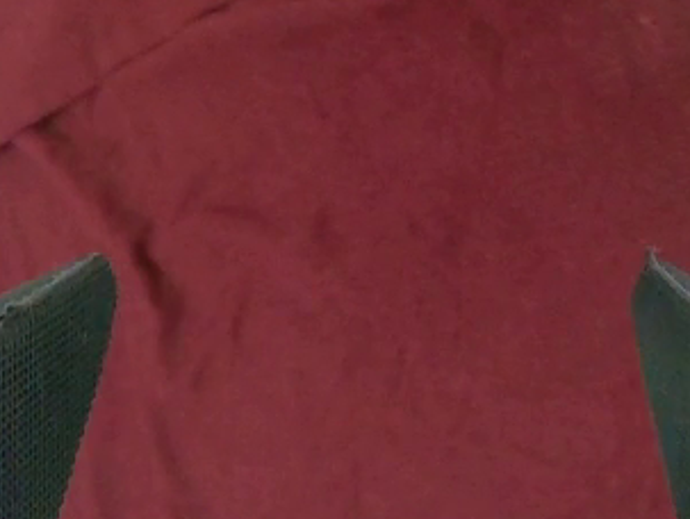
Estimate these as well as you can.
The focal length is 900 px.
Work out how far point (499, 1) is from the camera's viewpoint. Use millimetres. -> 251 mm.
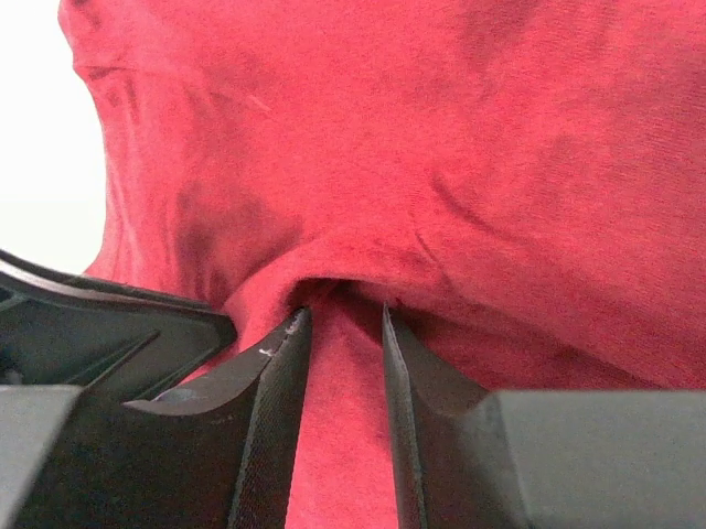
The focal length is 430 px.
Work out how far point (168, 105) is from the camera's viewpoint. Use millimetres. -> 192 mm.
